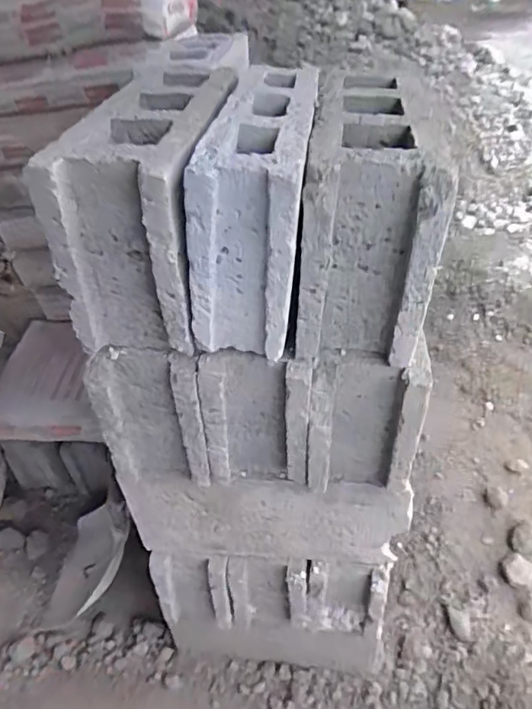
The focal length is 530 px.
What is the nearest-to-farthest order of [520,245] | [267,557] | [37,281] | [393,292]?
[393,292] < [267,557] < [37,281] < [520,245]

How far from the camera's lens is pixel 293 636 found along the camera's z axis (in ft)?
3.21

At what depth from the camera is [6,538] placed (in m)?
1.31

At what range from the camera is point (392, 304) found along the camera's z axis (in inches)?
20.69

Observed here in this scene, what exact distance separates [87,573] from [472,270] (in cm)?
169.2

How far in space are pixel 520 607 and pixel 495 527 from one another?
201 millimetres

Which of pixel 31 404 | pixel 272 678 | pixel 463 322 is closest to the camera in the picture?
pixel 272 678

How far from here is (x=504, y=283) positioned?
199.2cm

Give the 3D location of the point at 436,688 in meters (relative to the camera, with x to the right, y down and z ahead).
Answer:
(0.328, 0.641, 1.024)

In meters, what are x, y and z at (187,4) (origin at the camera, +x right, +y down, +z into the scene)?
(-0.182, -0.816, 1.241)

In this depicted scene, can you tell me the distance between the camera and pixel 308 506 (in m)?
0.72

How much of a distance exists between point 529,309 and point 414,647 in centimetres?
131.5

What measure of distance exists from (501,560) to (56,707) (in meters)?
0.99

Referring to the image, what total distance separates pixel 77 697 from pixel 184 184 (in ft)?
3.50

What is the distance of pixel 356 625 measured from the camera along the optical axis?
0.90 m

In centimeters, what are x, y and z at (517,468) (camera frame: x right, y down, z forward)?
(68.4, 30.9, 144.5)

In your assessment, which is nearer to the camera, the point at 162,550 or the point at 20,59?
the point at 162,550

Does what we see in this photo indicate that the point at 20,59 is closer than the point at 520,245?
Yes

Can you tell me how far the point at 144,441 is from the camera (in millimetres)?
668

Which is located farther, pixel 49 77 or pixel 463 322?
pixel 463 322

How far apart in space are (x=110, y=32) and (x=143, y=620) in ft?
3.95

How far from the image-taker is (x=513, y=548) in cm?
125.2

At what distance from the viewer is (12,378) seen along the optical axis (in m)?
1.39
